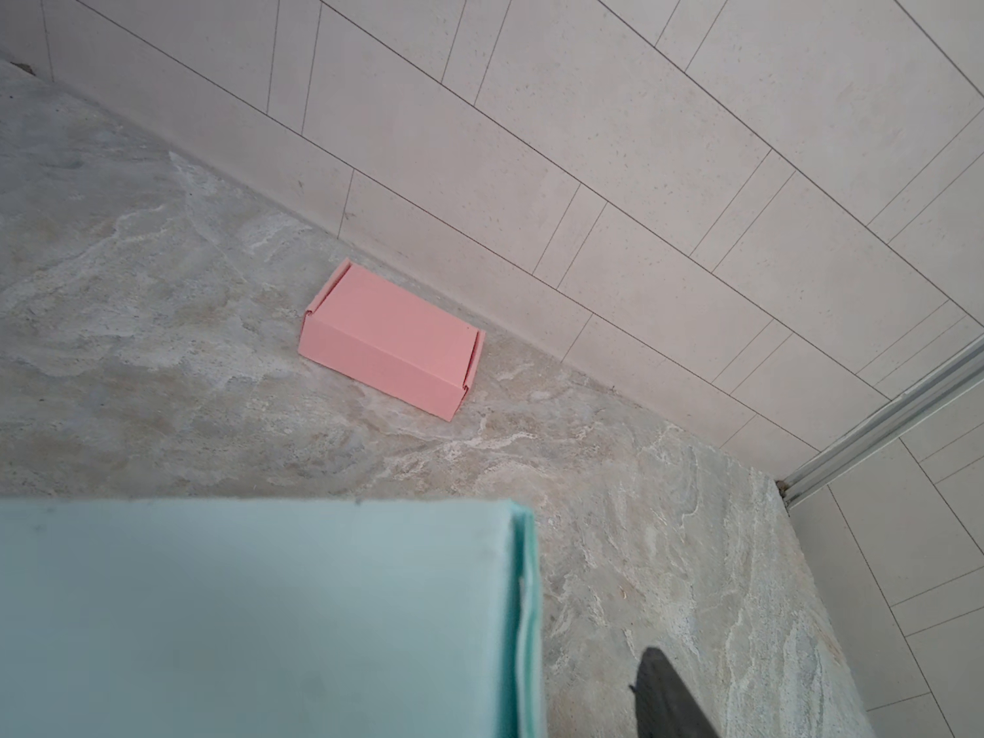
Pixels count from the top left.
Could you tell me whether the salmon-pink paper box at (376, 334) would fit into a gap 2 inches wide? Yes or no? No
